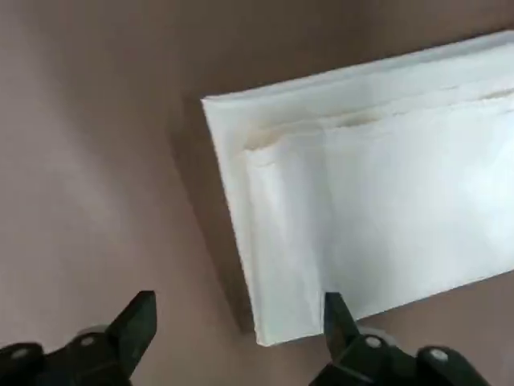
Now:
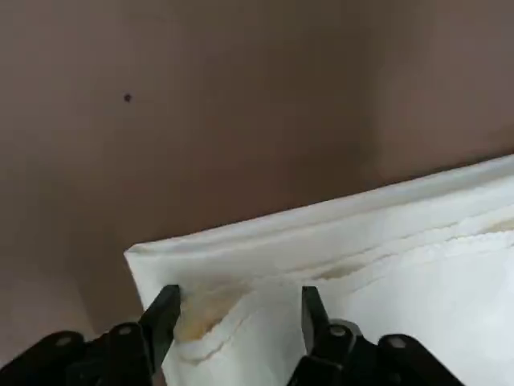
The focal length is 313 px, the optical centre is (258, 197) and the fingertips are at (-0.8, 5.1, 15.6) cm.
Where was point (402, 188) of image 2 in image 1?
[411, 56]
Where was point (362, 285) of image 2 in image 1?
[378, 135]
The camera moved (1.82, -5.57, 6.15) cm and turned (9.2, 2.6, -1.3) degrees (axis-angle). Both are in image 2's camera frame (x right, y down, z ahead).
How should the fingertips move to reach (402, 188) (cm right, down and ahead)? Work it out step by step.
In image 1: (411, 56)
Lens distortion: small
Without the rotation = (411, 56) rotated by (-9.2, -2.6, 1.3) degrees = (388, 118)
Parallax in y = 118 - 188 = -70 px
Pixels from centre = 118 - 197 = -79 px
Depth = (focal length * move down - pixels from centre * move ahead) / parallax = (313 * (-5.57) - (-79) * 6.15) / (-70) = (-1743.41 - (-485.85)) / (-70) = -1257.56 / (-70) = 18.0 cm
Right of the camera = (x - centre x) * depth / focal length = (402 - 258) * 18.0 / 313 = 8.3 cm
Down from the camera = (y - centre y) * depth / focal length = (188 - 197) * 18.0 / 313 = -0.5 cm
From the fingertips = (right, down, depth) - fingertips = (8.3, -0.5, 18.0) - (-0.8, 5.1, 15.6) = (9.1, -5.6, 2.4) cm
Between the fingers? no
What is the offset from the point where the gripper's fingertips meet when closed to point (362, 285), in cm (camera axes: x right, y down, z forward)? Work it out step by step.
In image 1: (378, 135)
Lens distortion: small
Without the rotation = (378, 135) rotated by (-9.2, -2.6, 1.3) degrees = (361, 189)
Parallax in y = 189 - 285 = -96 px
Pixels from centre = 189 - 197 = -8 px
Depth = (focal length * move down - pixels from centre * move ahead) / parallax = (313 * (-5.57) - (-8) * 6.15) / (-96) = (-1743.41 - (-49.2)) / (-96) = -1694.21 / (-96) = 17.6 cm
Right of the camera = (x - centre x) * depth / focal length = (362 - 258) * 17.6 / 313 = 5.8 cm
Down from the camera = (y - centre y) * depth / focal length = (285 - 197) * 17.6 / 313 = 4.9 cm
From the fingertips = (right, down, depth) - fingertips = (5.8, 4.9, 17.6) - (-0.8, 5.1, 15.6) = (6.6, -0.2, 2.0) cm
Between the fingers? no
